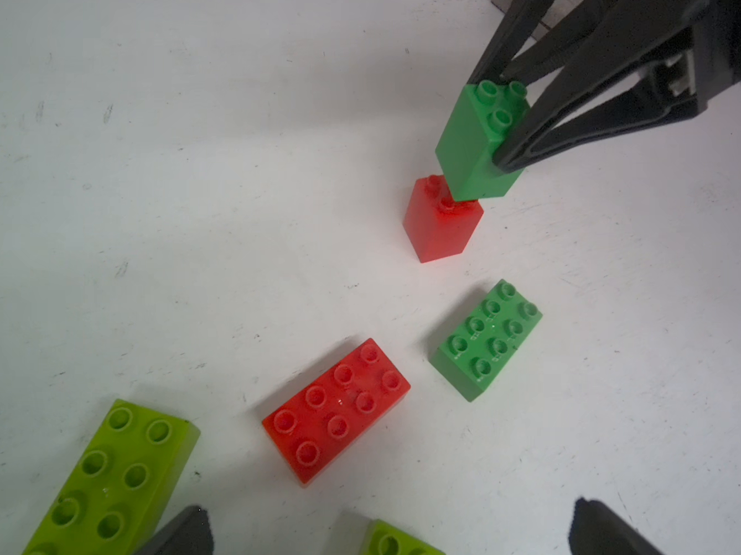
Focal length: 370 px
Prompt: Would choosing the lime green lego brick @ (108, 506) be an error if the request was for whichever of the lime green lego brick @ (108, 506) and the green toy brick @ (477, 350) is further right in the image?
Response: yes

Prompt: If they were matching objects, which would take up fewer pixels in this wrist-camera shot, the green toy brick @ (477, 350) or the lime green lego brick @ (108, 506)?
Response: the green toy brick

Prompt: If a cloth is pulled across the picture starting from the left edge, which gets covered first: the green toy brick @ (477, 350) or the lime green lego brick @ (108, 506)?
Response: the lime green lego brick

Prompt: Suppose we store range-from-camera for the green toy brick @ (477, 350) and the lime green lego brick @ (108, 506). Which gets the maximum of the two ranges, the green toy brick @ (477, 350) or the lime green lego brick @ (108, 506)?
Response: the green toy brick

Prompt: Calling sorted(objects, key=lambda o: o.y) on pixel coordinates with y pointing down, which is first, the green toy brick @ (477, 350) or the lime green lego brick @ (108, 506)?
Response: the green toy brick

